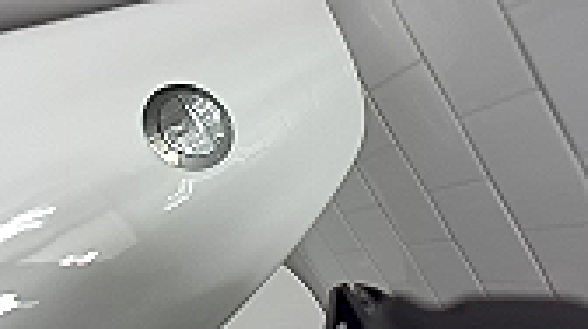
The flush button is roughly 55 millimetres across.
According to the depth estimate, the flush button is 200 millimetres from the camera.
